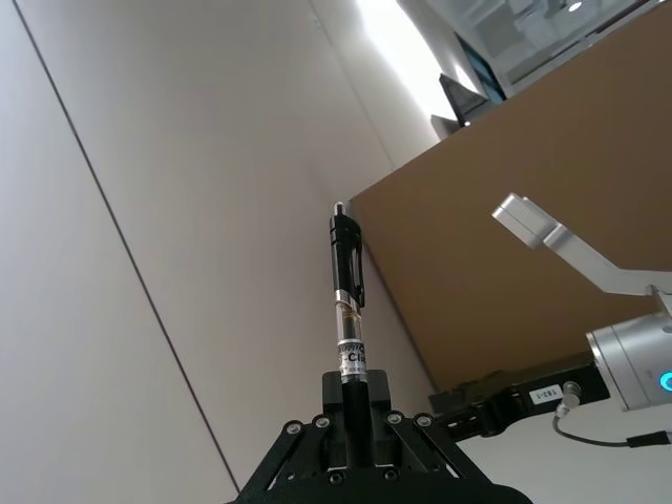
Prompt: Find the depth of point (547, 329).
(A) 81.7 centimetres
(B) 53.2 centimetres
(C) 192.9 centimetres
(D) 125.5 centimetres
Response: (A)

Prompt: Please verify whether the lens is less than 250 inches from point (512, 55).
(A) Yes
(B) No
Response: (A)

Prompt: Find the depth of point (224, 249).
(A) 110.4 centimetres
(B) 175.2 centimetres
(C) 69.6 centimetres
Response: (C)

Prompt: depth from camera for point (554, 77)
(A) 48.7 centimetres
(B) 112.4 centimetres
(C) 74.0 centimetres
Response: (C)

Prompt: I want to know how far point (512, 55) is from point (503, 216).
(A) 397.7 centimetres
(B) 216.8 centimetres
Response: (A)

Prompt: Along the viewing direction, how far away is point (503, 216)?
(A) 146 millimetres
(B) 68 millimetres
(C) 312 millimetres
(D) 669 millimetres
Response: (C)

